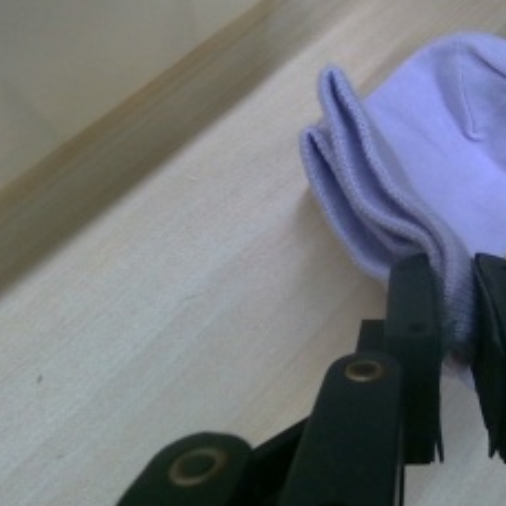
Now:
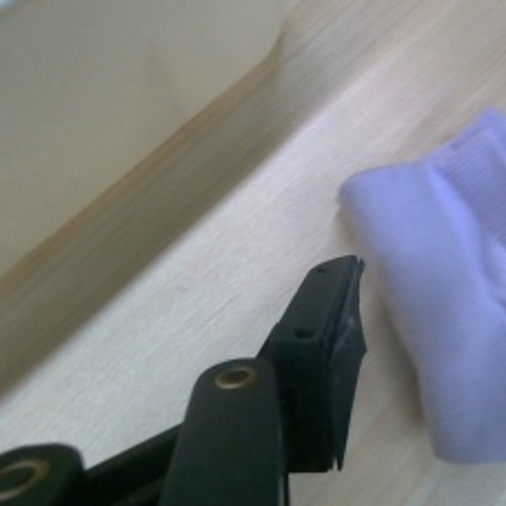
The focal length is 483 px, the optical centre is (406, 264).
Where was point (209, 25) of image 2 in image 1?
out of view
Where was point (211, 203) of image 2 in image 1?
[217, 114]
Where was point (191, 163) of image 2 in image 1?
[200, 81]
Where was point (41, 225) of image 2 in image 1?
[81, 116]
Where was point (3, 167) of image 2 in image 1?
[71, 49]
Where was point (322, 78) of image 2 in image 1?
[308, 21]
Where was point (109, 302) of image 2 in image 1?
[133, 187]
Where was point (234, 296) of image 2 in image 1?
[235, 188]
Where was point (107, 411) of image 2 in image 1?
[132, 273]
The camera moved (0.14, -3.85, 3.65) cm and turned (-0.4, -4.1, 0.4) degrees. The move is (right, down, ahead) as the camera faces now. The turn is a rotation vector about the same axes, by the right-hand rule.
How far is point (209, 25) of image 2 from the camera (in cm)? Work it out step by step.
In image 1: out of view, so can't triangulate
Depth ≈ 12.1 cm
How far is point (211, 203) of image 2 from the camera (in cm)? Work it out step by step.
In image 1: (217, 114)
Lens distortion: small
Without the rotation = (217, 114) rotated by (0.4, 4.1, -0.4) degrees = (254, 115)
Parallax in y = 115 − 203 = -88 px
Pixels from centre = 115 − 264 = -149 px
Depth = (focal length × move down − pixels from centre × move ahead) / parallax = (483 × (-3.85) − (-149) × 3.65) / (-88) = (-1859.55 − (-543.85)) / (-88) = -1315.7 / (-88) = 15.0 cm
